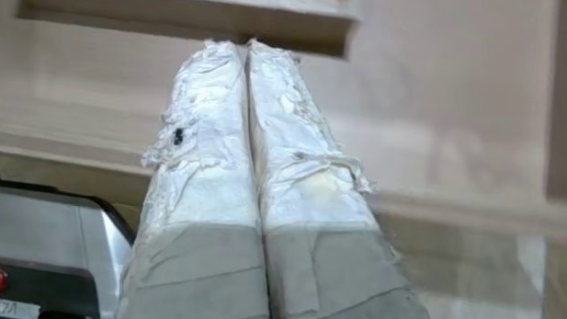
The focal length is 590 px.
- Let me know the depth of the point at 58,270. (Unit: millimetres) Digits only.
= 730
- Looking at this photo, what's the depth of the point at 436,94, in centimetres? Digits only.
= 76.3
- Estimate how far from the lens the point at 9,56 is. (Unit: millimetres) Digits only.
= 736
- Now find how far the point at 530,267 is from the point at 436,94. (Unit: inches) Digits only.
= 15.2
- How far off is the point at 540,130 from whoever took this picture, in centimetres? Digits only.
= 76.4
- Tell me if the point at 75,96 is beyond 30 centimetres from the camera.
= yes
